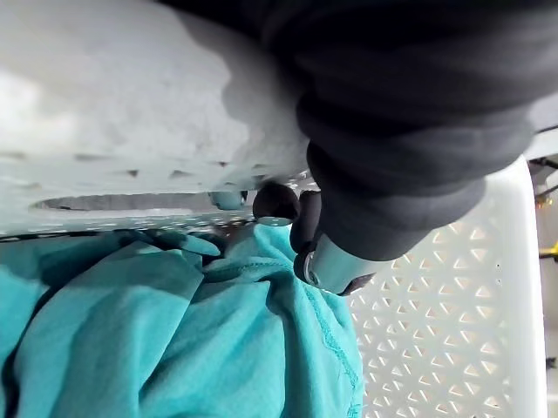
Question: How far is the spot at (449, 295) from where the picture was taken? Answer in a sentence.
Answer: From the lens, the spot at (449, 295) is about 0.161 m away.

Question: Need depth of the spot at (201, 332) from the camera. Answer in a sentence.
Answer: From the lens, the spot at (201, 332) is about 0.094 m away.

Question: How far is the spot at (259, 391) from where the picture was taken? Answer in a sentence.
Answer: The range from the camera to the spot at (259, 391) is 0.090 m.

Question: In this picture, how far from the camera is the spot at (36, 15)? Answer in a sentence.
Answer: The spot at (36, 15) appears at a camera distance of 0.034 m.

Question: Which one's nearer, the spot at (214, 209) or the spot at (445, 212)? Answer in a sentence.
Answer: Looking at the spot at (214, 209) and the spot at (445, 212), what sits nearer the lens is the spot at (445, 212).

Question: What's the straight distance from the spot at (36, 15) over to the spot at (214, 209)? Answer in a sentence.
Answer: The spot at (36, 15) and the spot at (214, 209) sit about 0.078 m from each other.

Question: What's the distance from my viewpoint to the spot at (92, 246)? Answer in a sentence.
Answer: The spot at (92, 246) appears at a camera distance of 0.121 m.

